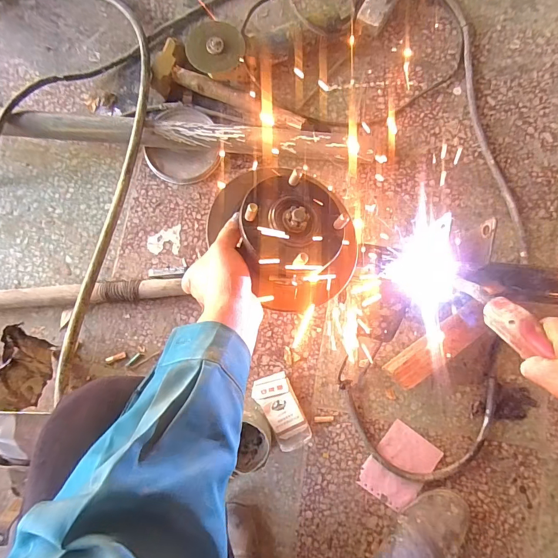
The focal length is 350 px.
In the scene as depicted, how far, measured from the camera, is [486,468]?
59.9cm

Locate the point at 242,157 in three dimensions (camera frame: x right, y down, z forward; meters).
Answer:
(-0.071, -0.240, 0.690)

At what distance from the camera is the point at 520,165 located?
684 mm

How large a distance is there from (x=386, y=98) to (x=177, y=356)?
2.142 feet

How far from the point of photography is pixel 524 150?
690 millimetres

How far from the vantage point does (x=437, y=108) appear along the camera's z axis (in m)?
0.700

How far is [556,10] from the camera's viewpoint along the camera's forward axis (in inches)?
28.97

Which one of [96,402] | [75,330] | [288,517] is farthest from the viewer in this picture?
[288,517]

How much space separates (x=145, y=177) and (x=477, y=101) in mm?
675

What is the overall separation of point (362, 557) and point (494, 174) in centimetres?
72.4

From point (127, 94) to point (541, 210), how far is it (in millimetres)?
847

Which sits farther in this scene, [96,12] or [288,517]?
[96,12]

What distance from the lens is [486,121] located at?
2.295 feet

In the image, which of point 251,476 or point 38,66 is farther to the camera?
point 38,66

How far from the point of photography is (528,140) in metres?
0.691

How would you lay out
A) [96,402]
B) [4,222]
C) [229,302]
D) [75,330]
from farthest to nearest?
[4,222], [75,330], [229,302], [96,402]

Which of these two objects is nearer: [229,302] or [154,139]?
[229,302]

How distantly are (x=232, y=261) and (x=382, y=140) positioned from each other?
455 millimetres

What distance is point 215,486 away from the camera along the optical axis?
24.7 centimetres

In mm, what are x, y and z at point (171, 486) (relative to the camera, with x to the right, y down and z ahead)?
(-69, 133, 225)

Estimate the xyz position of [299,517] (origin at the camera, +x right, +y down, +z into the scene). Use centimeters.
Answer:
(3.4, 40.3, 59.3)

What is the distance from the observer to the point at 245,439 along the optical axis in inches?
23.23

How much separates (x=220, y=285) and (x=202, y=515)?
212 mm
